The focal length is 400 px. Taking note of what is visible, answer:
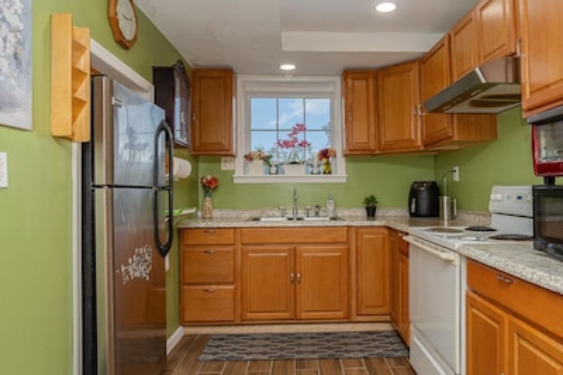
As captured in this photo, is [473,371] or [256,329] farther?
[256,329]

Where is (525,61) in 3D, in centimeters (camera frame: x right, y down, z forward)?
(110, -57, 173)

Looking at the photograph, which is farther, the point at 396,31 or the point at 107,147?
the point at 396,31

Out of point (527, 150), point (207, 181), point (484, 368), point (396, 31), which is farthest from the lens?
point (207, 181)

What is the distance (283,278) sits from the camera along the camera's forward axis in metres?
3.41

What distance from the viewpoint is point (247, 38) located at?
299 centimetres

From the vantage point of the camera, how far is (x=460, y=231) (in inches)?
94.5

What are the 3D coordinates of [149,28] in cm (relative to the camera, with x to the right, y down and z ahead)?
(-85, -104, 277)

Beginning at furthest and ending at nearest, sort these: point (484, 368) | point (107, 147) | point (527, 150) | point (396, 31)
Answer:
point (396, 31) > point (527, 150) > point (107, 147) > point (484, 368)

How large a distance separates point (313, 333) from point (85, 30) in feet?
8.92

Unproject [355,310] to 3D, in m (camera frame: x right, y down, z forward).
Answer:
(0.64, 1.05, 3.38)

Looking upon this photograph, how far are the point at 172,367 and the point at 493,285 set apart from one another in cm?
221

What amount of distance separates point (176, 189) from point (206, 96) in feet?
3.10

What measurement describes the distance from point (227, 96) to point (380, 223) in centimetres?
176

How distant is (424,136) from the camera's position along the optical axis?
10.6 ft

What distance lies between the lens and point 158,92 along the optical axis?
291 centimetres

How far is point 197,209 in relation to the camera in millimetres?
4007

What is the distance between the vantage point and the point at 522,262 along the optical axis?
1.37 m

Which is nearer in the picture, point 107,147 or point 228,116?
point 107,147

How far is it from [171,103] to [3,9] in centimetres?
149

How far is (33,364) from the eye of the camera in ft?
5.24

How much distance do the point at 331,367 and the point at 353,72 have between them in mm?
2483

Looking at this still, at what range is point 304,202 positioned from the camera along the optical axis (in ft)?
13.2
